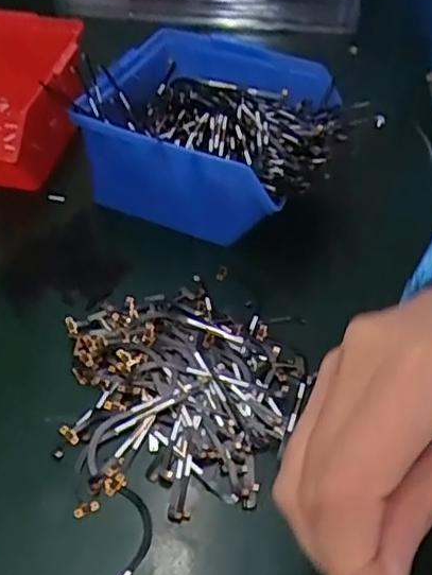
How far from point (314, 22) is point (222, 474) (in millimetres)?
487

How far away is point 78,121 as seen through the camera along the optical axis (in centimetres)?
38.2

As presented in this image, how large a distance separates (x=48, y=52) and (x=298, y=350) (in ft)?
0.97

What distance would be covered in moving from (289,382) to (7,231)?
206 mm

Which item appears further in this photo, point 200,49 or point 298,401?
point 200,49

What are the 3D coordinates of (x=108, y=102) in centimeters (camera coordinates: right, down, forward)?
(-6.5, -11.1, 40.9)

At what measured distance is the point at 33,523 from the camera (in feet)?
0.88

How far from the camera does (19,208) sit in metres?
0.43

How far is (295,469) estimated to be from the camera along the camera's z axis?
19.2 cm

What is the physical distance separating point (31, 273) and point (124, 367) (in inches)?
3.95

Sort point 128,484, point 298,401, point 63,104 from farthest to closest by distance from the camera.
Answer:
point 63,104 > point 298,401 > point 128,484

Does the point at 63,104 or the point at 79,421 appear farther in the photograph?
the point at 63,104

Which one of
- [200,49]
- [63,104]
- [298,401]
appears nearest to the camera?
[298,401]

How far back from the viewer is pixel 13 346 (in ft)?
1.12

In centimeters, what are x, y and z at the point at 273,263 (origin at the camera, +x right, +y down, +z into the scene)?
(3.2, -1.3, 36.8)

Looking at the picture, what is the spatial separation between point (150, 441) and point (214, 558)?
0.208ft

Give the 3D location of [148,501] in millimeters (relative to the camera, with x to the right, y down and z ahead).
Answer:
(-29, 92, 276)

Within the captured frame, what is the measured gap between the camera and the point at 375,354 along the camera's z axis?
0.19 meters

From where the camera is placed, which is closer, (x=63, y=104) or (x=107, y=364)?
(x=107, y=364)

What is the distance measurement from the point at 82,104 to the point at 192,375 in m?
0.17

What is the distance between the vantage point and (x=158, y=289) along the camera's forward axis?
1.216 feet

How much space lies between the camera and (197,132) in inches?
15.92

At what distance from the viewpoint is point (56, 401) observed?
315 millimetres
